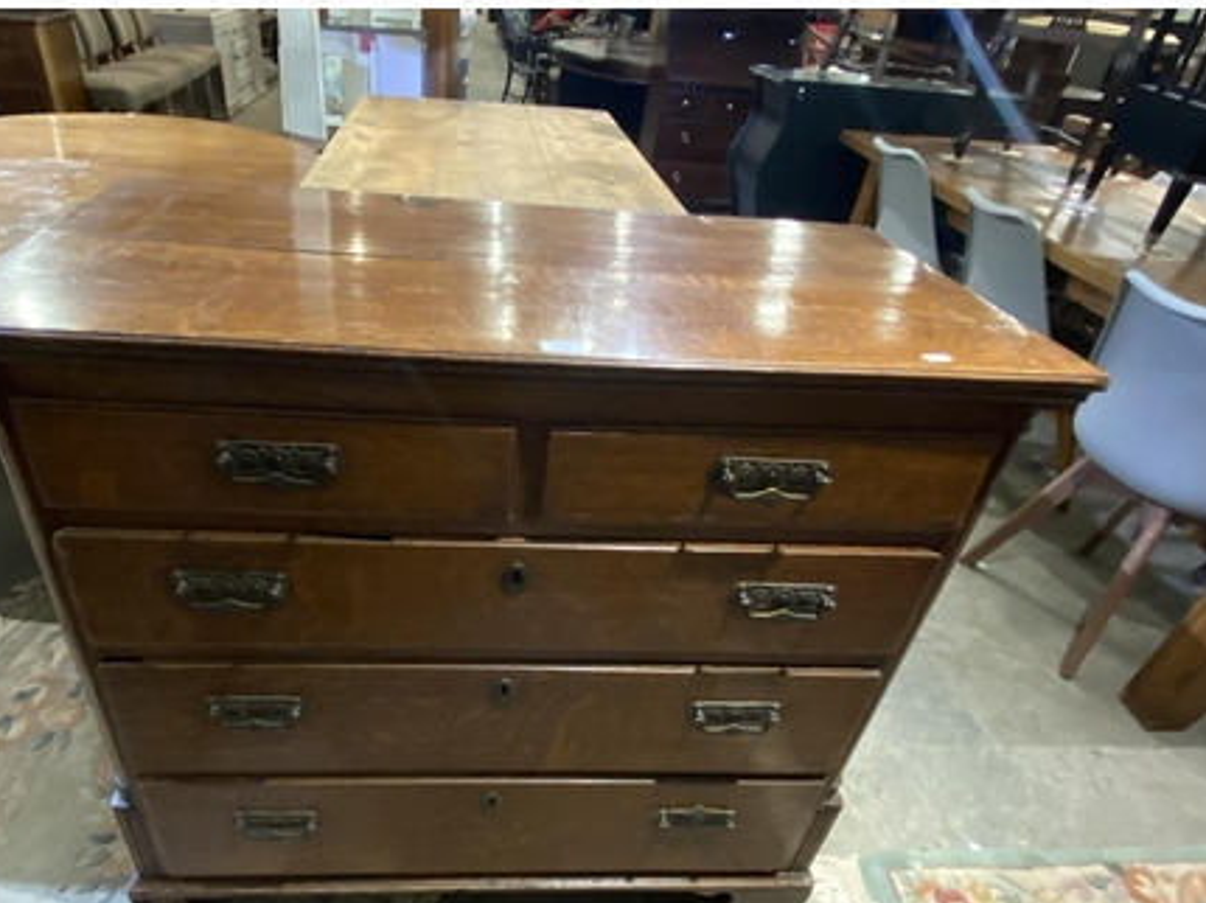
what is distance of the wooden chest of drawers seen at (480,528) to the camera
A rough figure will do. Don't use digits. Ninety-two centimetres
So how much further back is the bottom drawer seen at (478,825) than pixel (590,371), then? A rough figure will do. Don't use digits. Thirty-eight centimetres
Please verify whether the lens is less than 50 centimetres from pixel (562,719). No
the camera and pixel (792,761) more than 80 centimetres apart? Yes
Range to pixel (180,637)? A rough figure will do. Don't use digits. Ninety-seven centimetres
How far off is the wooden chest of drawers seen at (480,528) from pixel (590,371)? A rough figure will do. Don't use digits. Twenty centimetres
